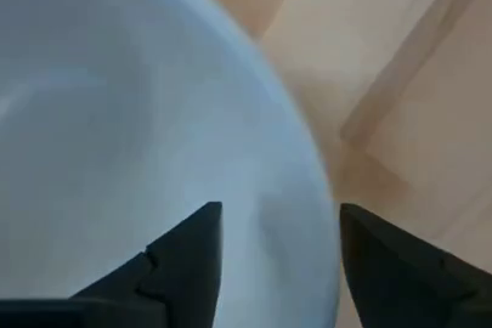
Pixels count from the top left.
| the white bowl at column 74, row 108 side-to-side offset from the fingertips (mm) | 71 left |
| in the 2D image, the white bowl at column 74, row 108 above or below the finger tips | above |
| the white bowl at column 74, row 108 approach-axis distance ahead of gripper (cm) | 3.8 |
